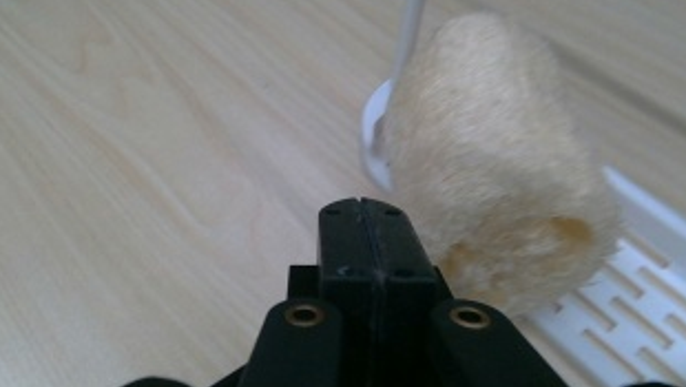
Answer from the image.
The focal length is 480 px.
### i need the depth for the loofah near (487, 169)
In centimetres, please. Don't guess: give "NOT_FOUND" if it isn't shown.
Maybe 13.5 cm.

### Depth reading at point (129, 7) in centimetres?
Estimated at 25.9 cm.

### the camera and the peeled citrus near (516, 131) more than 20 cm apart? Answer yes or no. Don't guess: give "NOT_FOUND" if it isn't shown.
NOT_FOUND

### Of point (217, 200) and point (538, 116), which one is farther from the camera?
It's point (217, 200).

